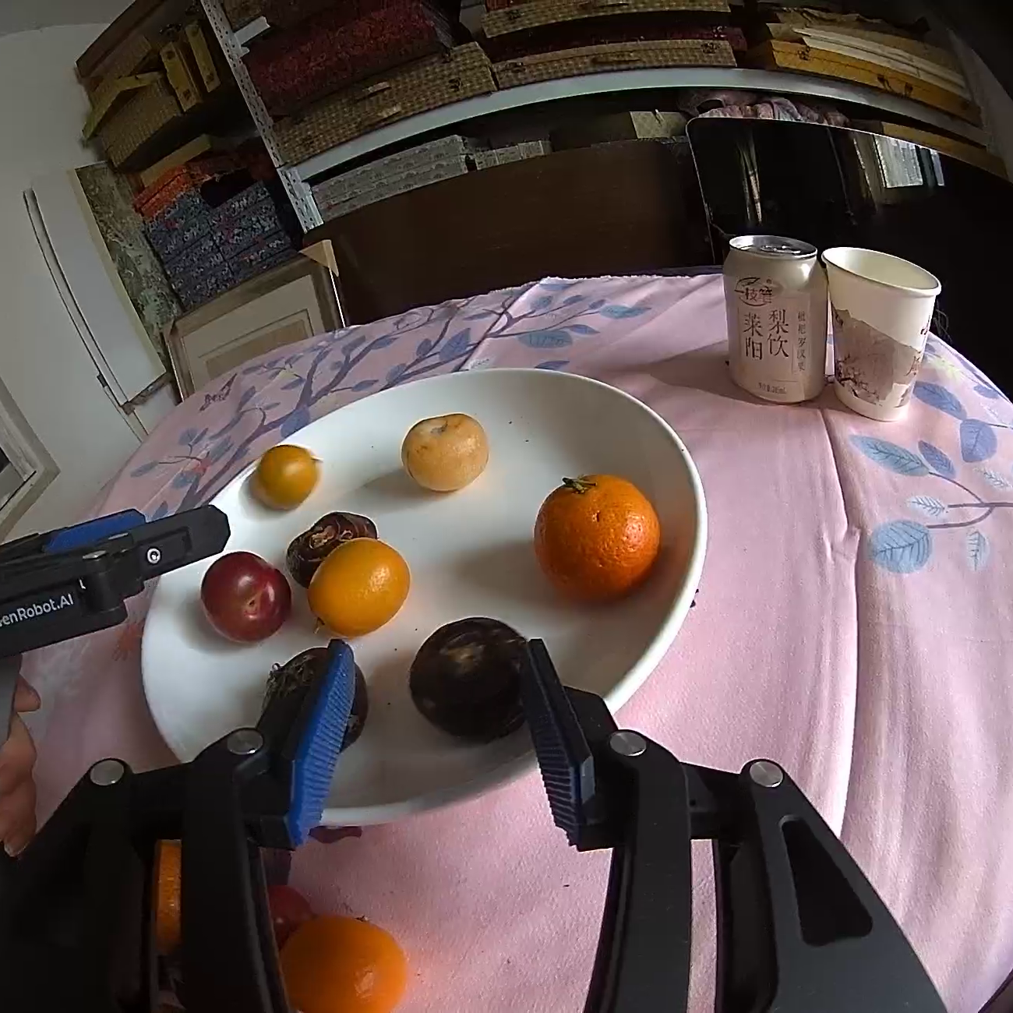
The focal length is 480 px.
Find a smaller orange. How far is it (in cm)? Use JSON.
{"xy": [359, 585], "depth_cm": 17.6}
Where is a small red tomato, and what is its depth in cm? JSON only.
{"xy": [247, 599], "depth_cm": 19.2}
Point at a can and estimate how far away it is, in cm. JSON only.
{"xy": [775, 276], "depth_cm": 17.5}
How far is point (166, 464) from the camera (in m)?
0.45
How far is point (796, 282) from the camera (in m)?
0.17
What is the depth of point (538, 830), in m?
0.12
